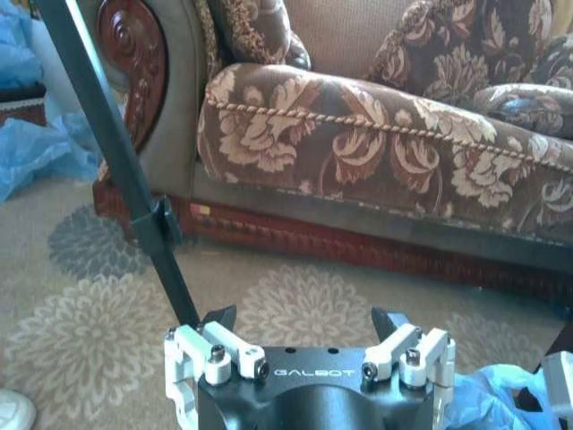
Pick the nearer of the garbage bag near (488, 399) and the spot at pixel (450, 72). -> the garbage bag near (488, 399)
Looking at this photo, what's the depth of the spot at pixel (440, 226)? -> 919 millimeters
depth from camera for the spot at pixel (63, 150) -> 1034 millimeters
So how far away from us is the spot at pixel (210, 302) in this picture? -> 824 millimeters
Give the 3D distance separating the garbage bag near (488, 399) and the spot at pixel (540, 144). -> 669 millimeters
Range to the spot at pixel (540, 144)? -> 816 millimeters
